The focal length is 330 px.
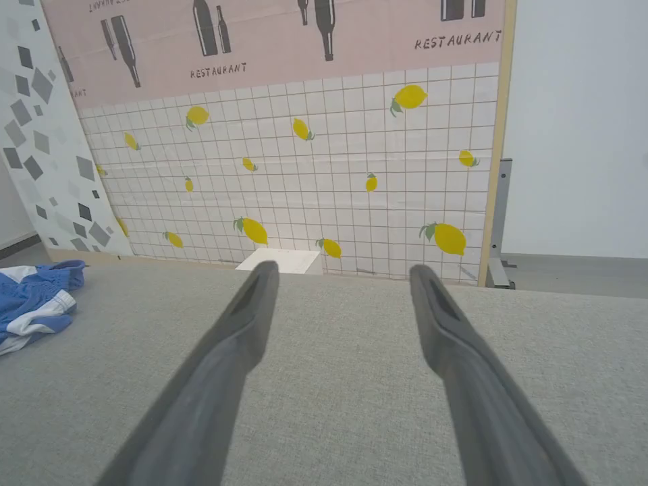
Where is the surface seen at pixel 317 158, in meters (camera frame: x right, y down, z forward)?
(-0.015, -0.227, 0.896)

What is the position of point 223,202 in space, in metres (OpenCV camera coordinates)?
(-0.317, -0.130, 1.066)

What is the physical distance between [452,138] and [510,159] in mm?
234

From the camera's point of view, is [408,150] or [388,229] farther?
[388,229]

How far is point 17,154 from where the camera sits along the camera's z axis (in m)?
1.280

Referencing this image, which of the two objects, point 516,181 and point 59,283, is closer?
point 59,283

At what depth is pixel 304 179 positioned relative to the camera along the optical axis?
0.937 meters

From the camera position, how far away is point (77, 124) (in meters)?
1.114

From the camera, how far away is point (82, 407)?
0.956 ft

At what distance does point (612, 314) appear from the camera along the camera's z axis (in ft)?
1.081

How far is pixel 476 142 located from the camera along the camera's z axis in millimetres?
752

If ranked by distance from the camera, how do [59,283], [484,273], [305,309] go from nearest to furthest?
[305,309] < [59,283] < [484,273]

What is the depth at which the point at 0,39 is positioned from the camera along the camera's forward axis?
105.8 centimetres

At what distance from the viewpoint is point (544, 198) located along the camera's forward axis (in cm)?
89.7

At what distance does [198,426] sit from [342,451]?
0.201m

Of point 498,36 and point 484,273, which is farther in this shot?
point 484,273

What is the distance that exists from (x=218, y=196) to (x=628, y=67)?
1112 millimetres

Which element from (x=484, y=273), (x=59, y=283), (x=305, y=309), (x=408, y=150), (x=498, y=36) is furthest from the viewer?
(x=484, y=273)

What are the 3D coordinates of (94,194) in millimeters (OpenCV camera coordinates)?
(-845, -179, 1239)

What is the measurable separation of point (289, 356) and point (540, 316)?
0.258 meters

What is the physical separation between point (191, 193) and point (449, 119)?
0.802m

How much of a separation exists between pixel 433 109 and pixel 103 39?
948mm

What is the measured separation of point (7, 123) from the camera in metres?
1.222
